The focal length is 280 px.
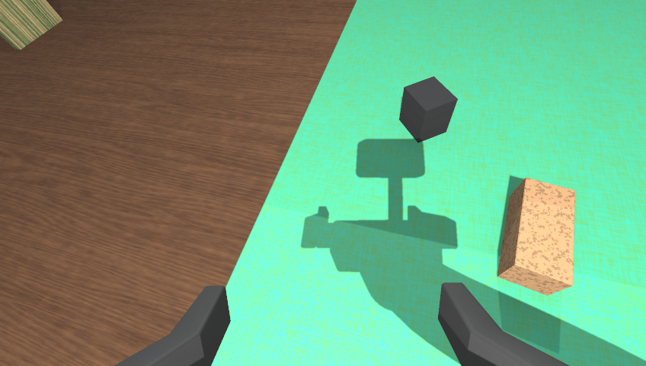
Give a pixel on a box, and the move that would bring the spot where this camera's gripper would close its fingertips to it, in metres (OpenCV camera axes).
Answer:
[539,237], offset (0.203, 0.001, 0.151)

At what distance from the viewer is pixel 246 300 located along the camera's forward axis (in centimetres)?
30.8

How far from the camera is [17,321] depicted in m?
1.035

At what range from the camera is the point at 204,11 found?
226.1cm

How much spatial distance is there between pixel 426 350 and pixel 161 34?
2612mm

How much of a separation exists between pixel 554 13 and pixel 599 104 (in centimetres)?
25.2

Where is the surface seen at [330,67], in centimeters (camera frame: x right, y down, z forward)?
(1.3, -21.4, 52.2)

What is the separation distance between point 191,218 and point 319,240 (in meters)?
1.024

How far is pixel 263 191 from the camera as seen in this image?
123.1 centimetres

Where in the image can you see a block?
(426,108)

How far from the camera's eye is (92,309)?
1.029m

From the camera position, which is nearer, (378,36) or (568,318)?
(568,318)

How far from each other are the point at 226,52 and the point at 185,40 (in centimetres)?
40.6

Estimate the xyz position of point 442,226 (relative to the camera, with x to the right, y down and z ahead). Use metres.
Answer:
(0.140, 0.050, 0.330)

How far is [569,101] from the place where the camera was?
41.2 centimetres

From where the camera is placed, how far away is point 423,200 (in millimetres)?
351

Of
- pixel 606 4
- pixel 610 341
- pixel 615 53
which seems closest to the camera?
pixel 610 341

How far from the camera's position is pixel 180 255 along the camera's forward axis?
3.635 feet

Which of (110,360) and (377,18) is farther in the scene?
(110,360)
